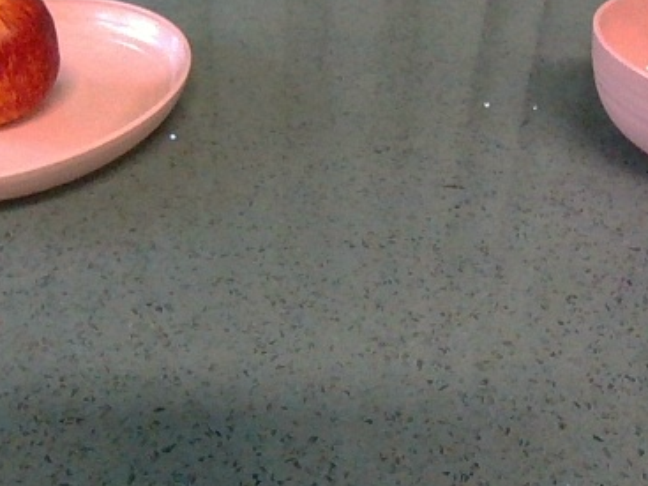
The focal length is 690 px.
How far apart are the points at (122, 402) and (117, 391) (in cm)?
0.5
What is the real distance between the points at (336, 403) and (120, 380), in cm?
7.2
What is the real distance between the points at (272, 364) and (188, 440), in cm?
3.8
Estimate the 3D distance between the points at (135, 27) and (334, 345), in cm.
24.8
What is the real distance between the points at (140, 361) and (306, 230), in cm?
8.9
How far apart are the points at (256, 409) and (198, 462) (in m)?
0.025
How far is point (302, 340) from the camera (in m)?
0.244
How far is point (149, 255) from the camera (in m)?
0.280
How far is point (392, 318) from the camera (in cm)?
25.2
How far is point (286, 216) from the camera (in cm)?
30.1
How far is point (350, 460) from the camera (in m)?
0.206
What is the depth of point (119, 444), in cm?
21.0
